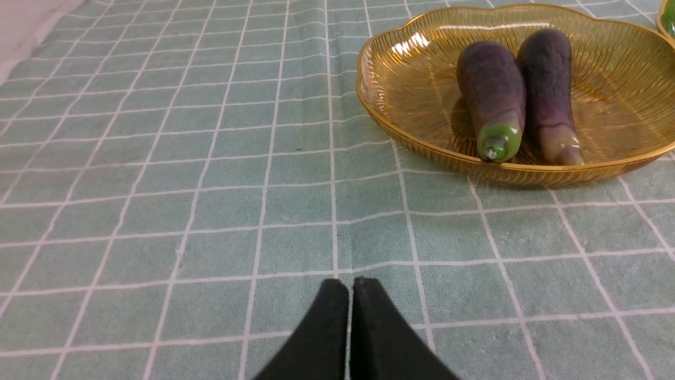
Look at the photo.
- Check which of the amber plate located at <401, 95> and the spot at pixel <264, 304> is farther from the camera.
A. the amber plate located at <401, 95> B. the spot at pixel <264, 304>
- A
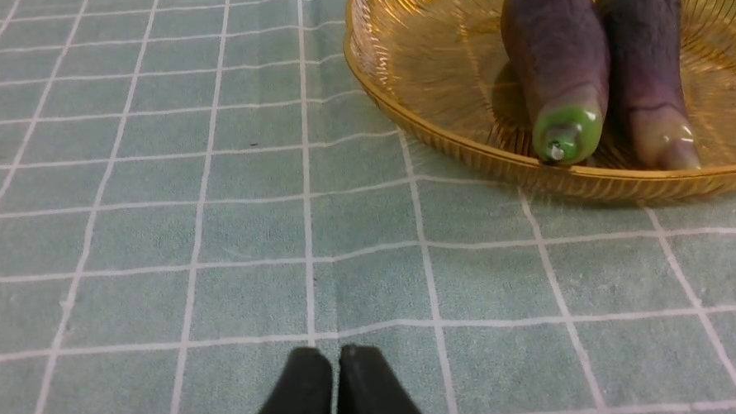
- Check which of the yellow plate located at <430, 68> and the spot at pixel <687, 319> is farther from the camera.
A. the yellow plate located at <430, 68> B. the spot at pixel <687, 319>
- A
